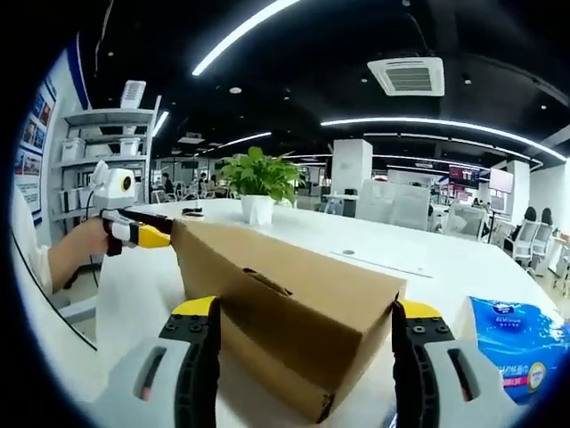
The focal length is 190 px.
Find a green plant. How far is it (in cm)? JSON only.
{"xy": [254, 173], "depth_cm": 72.5}
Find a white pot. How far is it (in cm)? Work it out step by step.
Location: (258, 207)
Edges: (242, 210), (272, 210)
Size in pixels = 272 − 242 = 30 px
Physical size ≈ 13.2 cm
Depth = focal length × physical size ÷ size in pixels = 190 × 13.2 ÷ 30 = 83.6 cm
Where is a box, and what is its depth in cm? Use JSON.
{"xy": [305, 314], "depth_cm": 8.2}
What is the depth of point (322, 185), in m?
5.763
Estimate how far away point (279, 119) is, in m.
4.078
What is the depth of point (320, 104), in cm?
327.6
